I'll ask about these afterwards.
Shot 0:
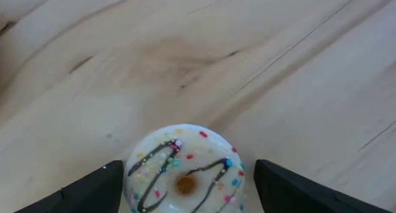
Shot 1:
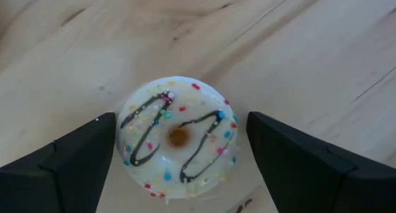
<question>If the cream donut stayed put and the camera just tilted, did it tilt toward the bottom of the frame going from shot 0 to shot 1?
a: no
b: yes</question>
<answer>b</answer>
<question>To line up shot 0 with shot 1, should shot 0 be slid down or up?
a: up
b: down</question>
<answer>a</answer>
